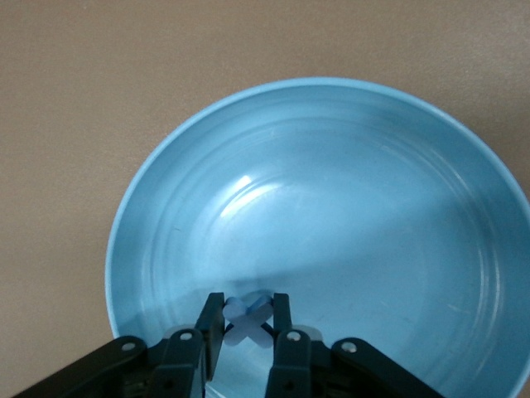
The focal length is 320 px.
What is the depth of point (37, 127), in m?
0.177
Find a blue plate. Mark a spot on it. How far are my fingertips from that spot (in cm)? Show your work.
Where the fingertips would meet: at (247, 324), depth: about 16.4 cm
Blue plate: at (337, 194), depth: about 16.0 cm
Ahead = object depth - fingertip depth = 16.0 - 16.4 = -0.4 cm
Right of the fingertips: about 4.5 cm
Down from the fingertips: about -6.6 cm
Distance = sqrt(ahead^2 + right^2 + down^2) = sqrt((-0.4)^2 + 4.5^2 + (-6.6)^2) = 8.0 cm
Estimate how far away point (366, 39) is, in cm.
15.3
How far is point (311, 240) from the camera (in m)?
0.165
